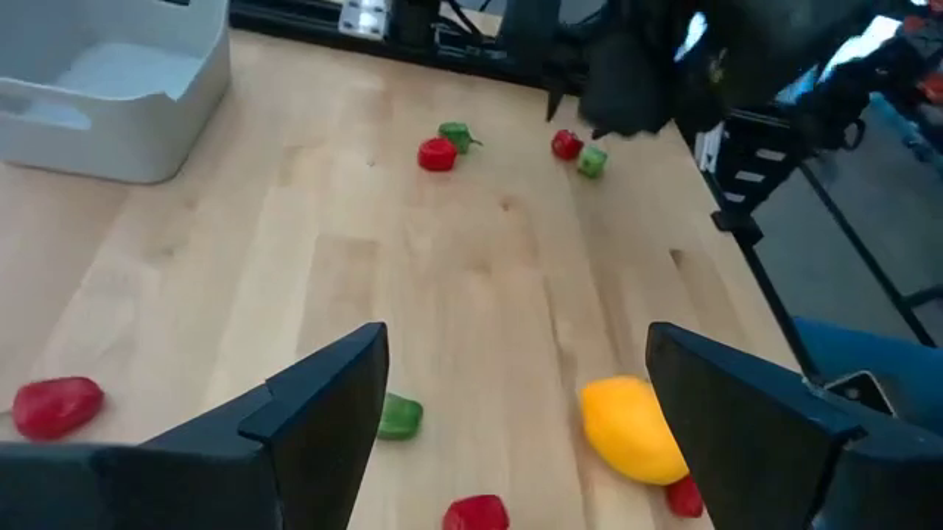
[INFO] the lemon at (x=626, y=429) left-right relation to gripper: right
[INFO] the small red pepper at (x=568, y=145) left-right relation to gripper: right
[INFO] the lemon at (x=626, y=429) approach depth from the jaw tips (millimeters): 143
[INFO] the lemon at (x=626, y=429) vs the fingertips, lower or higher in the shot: lower
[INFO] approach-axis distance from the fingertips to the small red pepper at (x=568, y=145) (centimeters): 43.2
